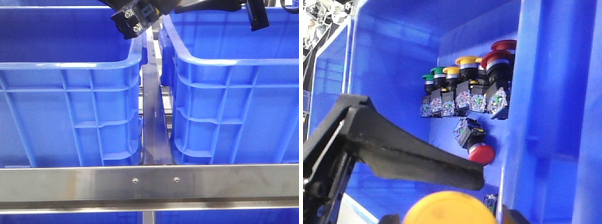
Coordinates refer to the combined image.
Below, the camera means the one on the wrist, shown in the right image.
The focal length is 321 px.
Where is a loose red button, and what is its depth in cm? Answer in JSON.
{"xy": [479, 151], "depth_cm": 43.7}
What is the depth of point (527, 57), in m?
0.19
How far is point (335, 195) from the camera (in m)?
0.17
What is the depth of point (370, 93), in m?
0.56
